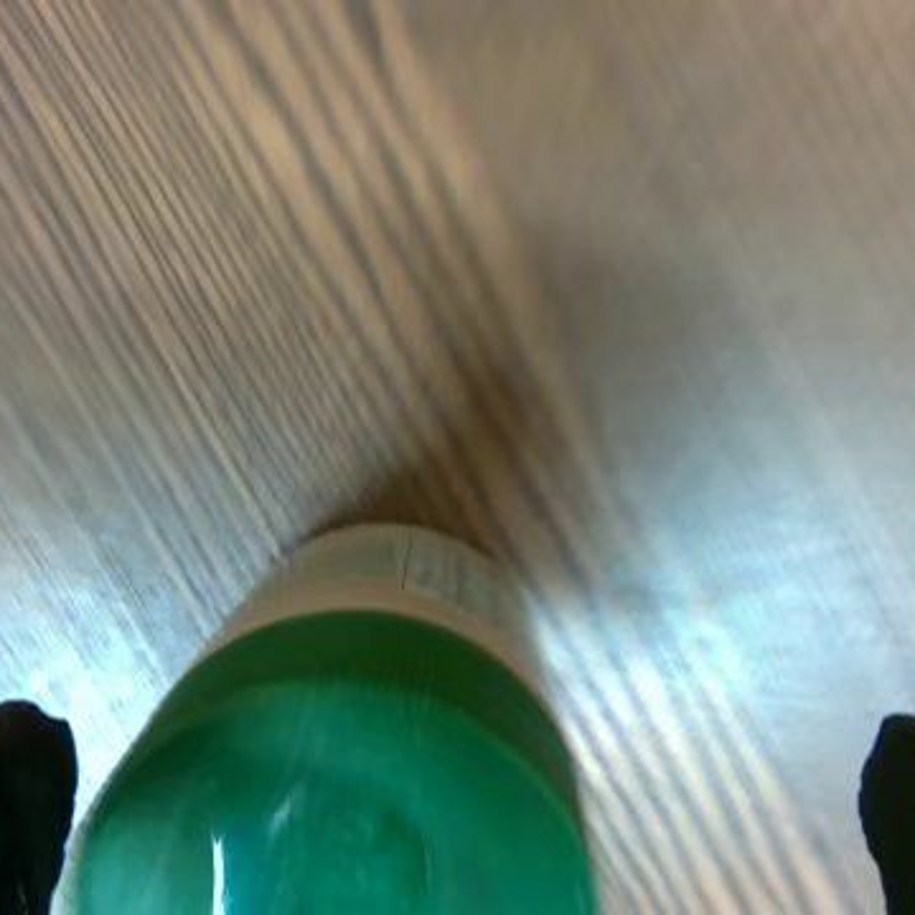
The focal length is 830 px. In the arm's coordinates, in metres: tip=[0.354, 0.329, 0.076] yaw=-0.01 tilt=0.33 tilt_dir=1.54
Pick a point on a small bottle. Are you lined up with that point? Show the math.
Small bottle: pixel (341, 784)
Going straight down, the gripper lands at: (451, 751)
Error right in the image ≈ -0.013 m
Error up in the image ≈ -0.003 m
Image right, in the arm's axes = (cos(yaw), sin(yaw)) = (cos(-0.01), sin(-0.01)) = (1.000, -0.010)
Image up, in the arm's axes = (-sin(yaw), cos(yaw)) = (0.010, 1.000)
Move = error right × image right + error up × image up = -0.013 × (1.000, -0.010) + (-0.003) × (0.010, 1.000) = (-0.013, -0.003) m
Goal = tip + move = (0.354, 0.329) + (-0.013, -0.003) = (0.341, 0.326) m
Length of the move = √((-0.013)² + (-0.003)²) = 0.013 m
Lined up (within 0.02 m)? 0.013 < 0.02, so yes
